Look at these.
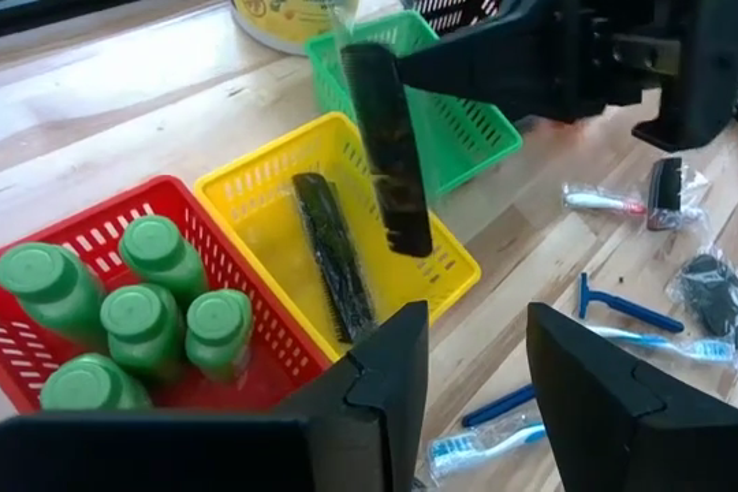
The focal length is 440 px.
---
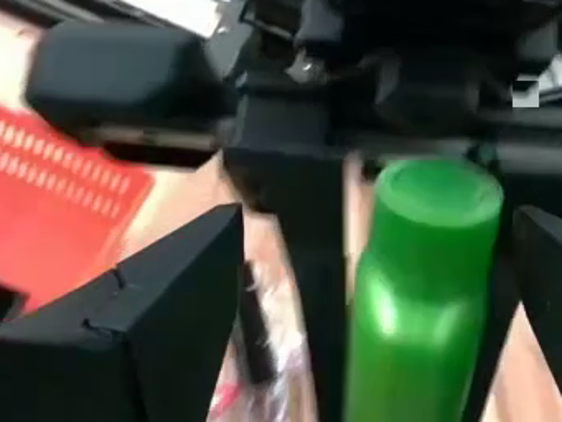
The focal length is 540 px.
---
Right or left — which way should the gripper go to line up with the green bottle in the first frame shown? left
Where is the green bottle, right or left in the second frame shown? right
